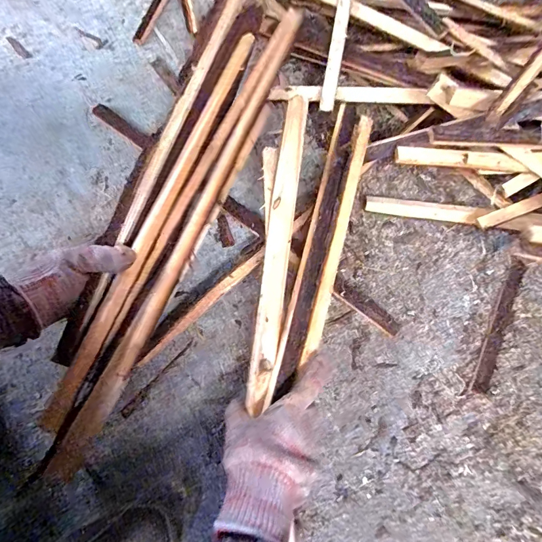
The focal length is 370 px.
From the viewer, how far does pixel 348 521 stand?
39.6 cm

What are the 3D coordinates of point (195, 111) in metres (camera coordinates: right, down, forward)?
(-0.089, -0.189, 0.438)

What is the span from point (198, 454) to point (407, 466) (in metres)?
0.232

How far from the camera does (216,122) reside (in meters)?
0.441

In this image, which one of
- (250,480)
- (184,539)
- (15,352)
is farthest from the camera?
(15,352)

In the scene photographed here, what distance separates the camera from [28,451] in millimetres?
411

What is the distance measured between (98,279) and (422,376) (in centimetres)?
38.2

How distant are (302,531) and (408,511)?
116mm

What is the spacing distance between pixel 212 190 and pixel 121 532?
0.369 metres

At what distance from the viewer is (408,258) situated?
0.478m

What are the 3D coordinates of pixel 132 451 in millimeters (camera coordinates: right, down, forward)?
(-153, 200, 408)

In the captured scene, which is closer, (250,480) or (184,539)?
(250,480)

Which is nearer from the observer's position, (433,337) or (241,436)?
(241,436)

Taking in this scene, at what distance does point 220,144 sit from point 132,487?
15.59 inches

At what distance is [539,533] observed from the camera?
38.7 cm

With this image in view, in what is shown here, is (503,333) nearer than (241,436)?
No

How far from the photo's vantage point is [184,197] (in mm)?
426

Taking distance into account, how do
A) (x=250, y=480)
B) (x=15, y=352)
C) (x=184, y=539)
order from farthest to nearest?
(x=15, y=352)
(x=184, y=539)
(x=250, y=480)

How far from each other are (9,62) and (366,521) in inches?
30.26

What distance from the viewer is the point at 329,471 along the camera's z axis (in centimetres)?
40.9

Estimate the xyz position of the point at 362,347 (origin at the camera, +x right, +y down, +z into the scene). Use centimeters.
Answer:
(10.9, 9.1, 44.2)

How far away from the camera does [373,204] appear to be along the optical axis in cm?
47.7

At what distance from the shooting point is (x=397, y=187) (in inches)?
19.90
